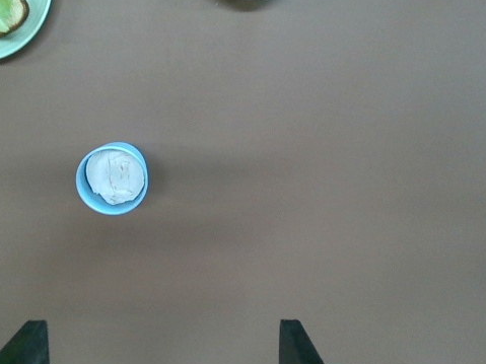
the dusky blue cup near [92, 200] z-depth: 454mm
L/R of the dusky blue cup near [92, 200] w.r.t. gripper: left
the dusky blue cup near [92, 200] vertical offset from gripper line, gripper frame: 13mm up
